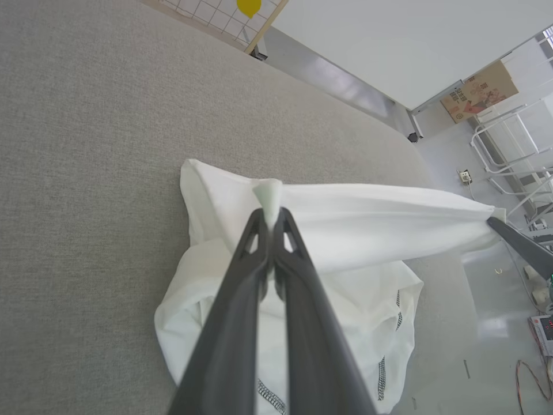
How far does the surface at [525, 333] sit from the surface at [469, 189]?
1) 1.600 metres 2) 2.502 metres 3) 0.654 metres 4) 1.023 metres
4) 1.023 metres
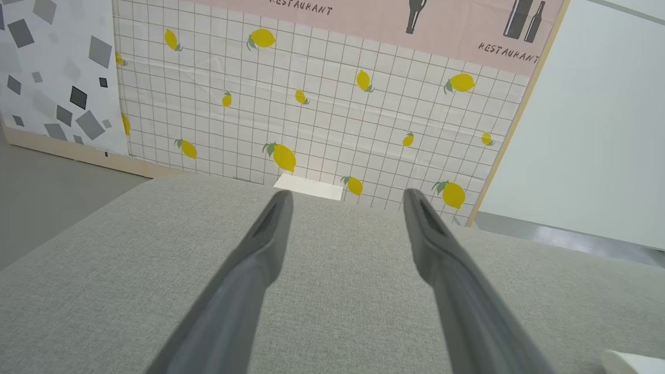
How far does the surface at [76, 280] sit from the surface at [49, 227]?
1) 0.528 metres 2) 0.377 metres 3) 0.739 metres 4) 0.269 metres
3) 0.739 metres
